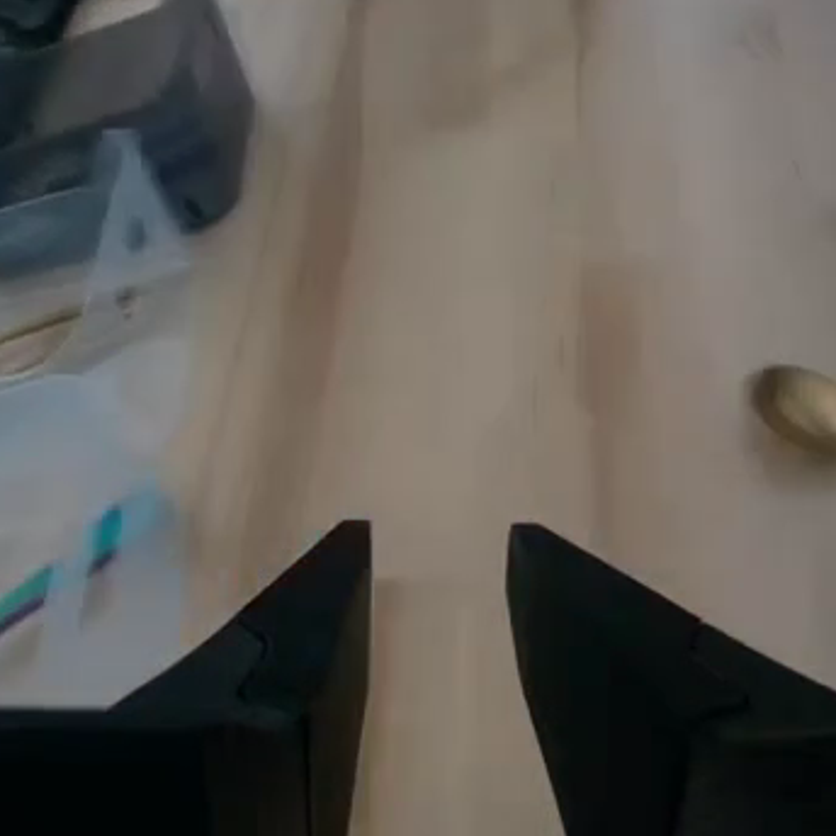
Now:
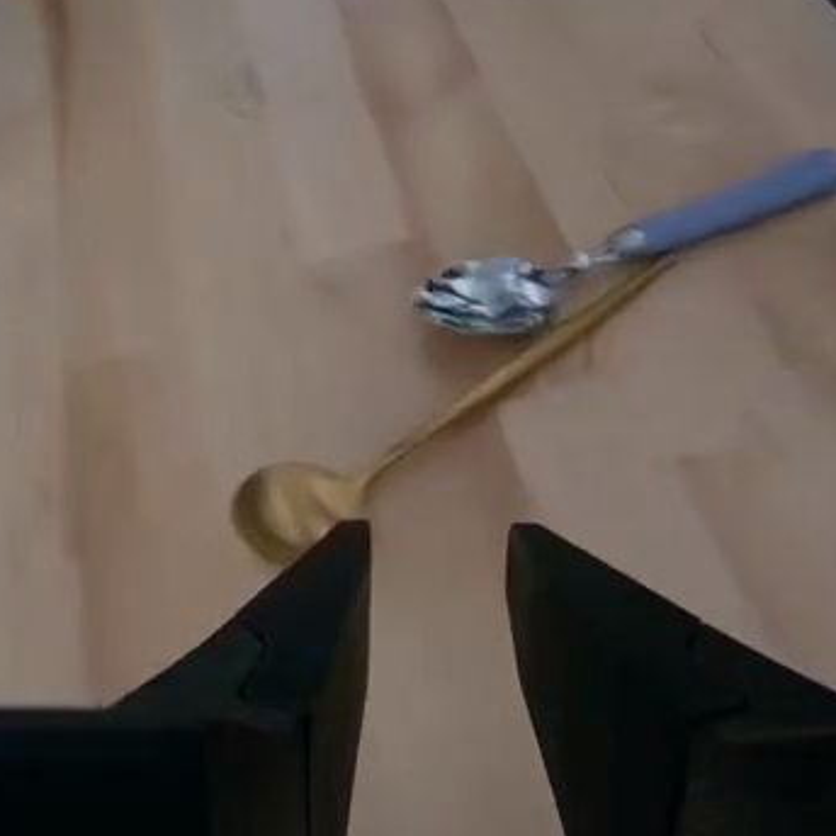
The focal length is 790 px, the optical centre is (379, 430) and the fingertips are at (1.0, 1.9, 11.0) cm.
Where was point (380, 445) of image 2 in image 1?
out of view
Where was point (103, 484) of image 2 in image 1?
[614, 358]
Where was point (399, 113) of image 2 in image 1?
out of view
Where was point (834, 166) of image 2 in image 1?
out of view
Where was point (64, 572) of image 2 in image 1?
[578, 422]
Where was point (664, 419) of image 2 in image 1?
out of view
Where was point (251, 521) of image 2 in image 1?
[769, 405]
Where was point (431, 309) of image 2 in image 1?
out of view
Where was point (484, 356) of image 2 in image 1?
out of view
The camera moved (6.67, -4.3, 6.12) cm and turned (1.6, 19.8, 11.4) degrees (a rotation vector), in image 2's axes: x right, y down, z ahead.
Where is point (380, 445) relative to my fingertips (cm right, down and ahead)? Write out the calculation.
In image 1: out of view, so can't triangulate
Depth by eye ≈ 25.3 cm
Right of the camera = (x - centre x) × depth / focal length = (380 - 379) × 25.3 / 790 = 0.0 cm
Down from the camera = (y - centre y) × depth / focal length = (445 - 430) × 25.3 / 790 = 0.5 cm
Offset = (right, down, depth) - fingertips = (0.0, 0.5, 25.3) - (1.0, 1.9, 11.0) = (-1.0, -1.4, 14.3) cm
Between the fingers? no
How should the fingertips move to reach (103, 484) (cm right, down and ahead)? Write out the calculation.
In image 1: (614, 358)
Lens distortion: small
With the camera's turn undone = (614, 358) rotated by (-1.6, -19.8, -11.4) degrees = (320, 366)
Disparity in x = 320 - 103 = 217 px
Pixels from centre = 320 - 379 = -59 px
Depth = (focal length × move right - pixels from centre × move ahead) / disparity = (790 × 6.67 - (-59) × 6.12) / 217 = (5269.3 - (-361.08)) / 217 = 5630.38 / 217 = 25.9 cm
Right of the camera = (x - centre x) × depth / focal length = (103 - 379) × 25.9 / 790 = -9.0 cm
Down from the camera = (y - centre y) × depth / focal length = (484 - 430) × 25.9 / 790 = 1.8 cm
Offset = (right, down, depth) - fingertips = (-9.0, 1.8, 25.9) - (1.0, 1.9, 11.0) = (-10.0, -0.1, 14.9) cm
Between the fingers? no
